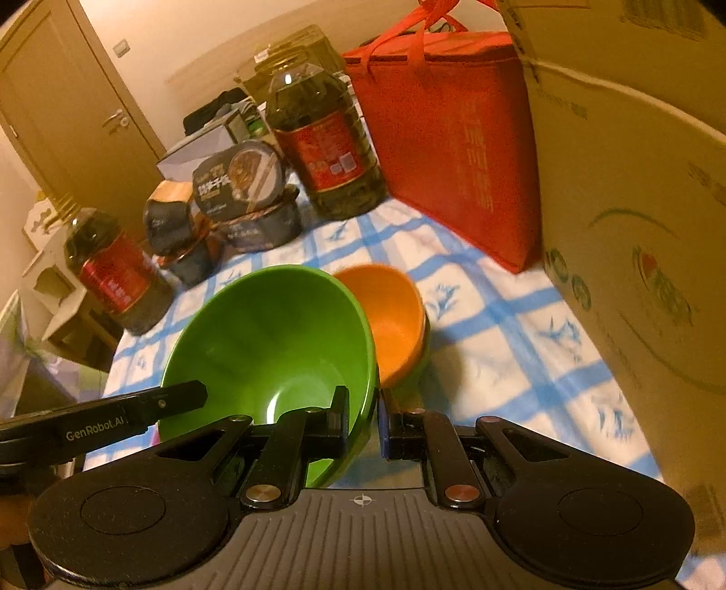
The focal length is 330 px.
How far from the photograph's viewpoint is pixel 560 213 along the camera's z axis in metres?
0.29

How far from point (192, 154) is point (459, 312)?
3.042 feet

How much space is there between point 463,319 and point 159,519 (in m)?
0.39

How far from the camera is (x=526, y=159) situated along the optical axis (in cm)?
29.5

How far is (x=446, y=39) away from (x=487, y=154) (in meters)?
0.15

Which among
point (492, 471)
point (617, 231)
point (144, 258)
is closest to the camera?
point (492, 471)

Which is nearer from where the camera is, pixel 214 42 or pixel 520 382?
pixel 520 382

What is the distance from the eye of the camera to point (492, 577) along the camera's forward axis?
0.117 ft

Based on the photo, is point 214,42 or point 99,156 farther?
point 99,156

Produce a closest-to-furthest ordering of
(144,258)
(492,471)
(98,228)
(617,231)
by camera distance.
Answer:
1. (492,471)
2. (617,231)
3. (98,228)
4. (144,258)

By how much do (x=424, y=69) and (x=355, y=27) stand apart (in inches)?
57.84

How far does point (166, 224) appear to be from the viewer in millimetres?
560

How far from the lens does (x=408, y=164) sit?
0.48 metres

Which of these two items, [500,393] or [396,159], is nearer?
[500,393]

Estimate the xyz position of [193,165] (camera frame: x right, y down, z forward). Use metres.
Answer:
(-0.517, -0.460, 0.893)

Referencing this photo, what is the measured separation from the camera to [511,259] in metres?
0.41

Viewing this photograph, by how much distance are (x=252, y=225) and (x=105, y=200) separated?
1773 millimetres

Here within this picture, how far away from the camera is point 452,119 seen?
1.051ft

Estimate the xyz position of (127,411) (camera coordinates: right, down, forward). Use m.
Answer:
(-0.107, 0.045, 0.125)

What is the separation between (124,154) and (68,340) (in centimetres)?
108.2

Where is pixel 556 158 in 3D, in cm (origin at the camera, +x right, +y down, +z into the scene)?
(18.0, -14.3, 25.0)

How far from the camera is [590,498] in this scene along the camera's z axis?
1.89 inches

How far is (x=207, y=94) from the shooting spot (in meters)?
1.31
